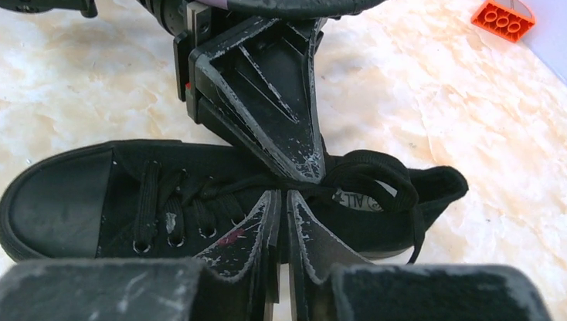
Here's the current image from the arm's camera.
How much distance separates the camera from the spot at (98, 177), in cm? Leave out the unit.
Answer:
17.5
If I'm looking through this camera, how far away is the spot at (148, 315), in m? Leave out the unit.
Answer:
0.031
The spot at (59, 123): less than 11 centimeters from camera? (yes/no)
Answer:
no
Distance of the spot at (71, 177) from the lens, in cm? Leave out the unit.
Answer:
17.2
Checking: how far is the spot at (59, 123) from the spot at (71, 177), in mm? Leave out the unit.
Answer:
82
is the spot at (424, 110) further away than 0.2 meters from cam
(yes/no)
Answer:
yes
